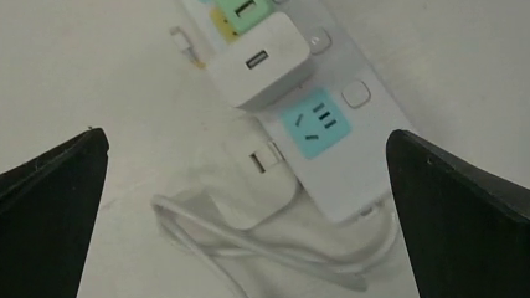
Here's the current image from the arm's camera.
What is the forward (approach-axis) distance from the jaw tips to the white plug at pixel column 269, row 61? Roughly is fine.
10 cm
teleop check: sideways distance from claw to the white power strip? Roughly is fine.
5 cm right
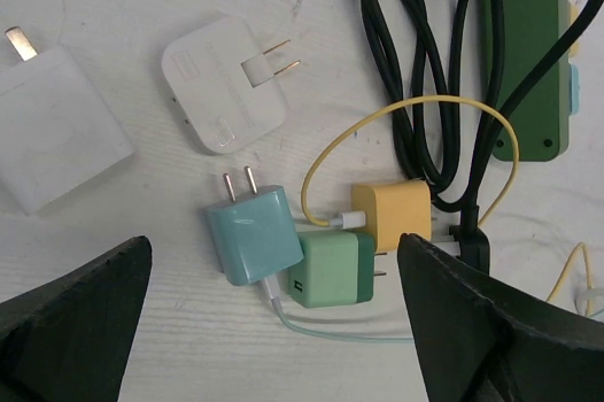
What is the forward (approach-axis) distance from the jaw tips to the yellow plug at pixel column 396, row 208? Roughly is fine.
8 cm
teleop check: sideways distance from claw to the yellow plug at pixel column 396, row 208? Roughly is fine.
7 cm right
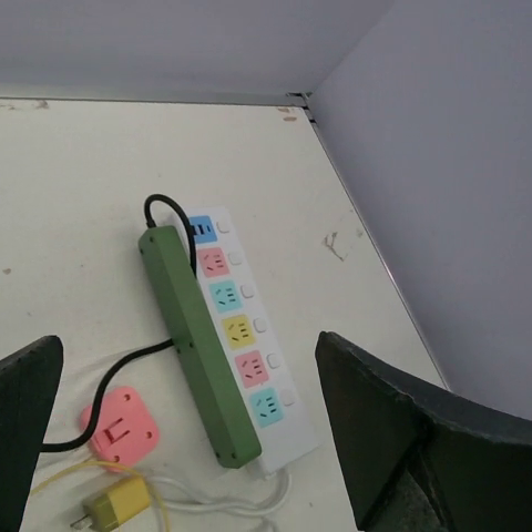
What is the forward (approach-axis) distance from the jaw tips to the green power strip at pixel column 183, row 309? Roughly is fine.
17 cm
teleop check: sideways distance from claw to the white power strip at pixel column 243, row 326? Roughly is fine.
4 cm right
